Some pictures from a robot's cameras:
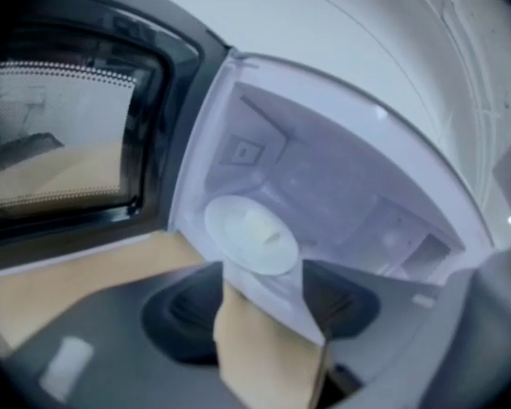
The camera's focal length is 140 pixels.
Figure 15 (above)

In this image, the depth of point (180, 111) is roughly 104 millimetres.
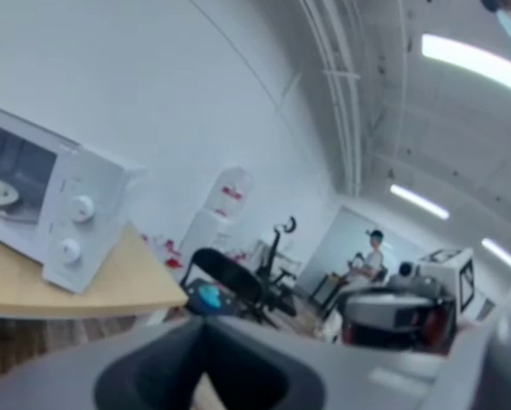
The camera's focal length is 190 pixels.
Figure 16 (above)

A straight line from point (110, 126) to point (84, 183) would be 1003 millimetres long.
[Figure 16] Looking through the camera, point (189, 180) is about 1483 millimetres away.
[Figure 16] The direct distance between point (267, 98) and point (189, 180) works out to 1176 millimetres.
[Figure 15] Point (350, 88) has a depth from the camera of 63 millimetres.
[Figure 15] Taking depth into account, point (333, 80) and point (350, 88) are 13 millimetres apart.
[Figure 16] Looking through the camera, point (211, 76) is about 1308 millimetres away.
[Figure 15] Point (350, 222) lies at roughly 315 millimetres from the camera.
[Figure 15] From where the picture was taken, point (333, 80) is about 66 millimetres away.
